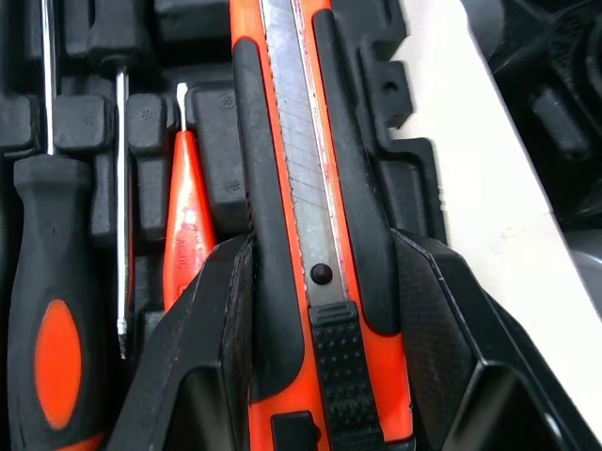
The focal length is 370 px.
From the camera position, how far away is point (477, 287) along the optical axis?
0.065 metres

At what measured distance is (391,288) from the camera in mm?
87

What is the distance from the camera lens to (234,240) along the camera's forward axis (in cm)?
8.6

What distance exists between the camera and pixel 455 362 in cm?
5.9

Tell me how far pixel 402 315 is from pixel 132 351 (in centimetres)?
7.6

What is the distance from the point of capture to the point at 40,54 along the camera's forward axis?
0.122 metres

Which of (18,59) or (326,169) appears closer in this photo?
(326,169)

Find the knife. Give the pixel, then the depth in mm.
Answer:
(293, 140), 96 mm

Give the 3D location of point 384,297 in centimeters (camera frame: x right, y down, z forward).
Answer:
(1.9, 1.7, 8.6)

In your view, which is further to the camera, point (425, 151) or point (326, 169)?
point (425, 151)

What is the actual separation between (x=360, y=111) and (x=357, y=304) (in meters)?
0.059

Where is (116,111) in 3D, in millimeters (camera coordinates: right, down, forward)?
(-61, -37, 120)

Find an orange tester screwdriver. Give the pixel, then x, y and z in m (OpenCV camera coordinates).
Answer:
(186, 216), at (-0.034, -0.002, 0.108)

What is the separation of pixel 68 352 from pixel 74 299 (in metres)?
0.014

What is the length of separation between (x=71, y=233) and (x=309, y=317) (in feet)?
0.248

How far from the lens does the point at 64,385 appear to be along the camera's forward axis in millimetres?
94

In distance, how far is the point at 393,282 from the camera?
0.087 metres

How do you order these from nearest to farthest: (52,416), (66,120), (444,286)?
1. (444,286)
2. (52,416)
3. (66,120)

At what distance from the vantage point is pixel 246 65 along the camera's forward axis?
0.327ft
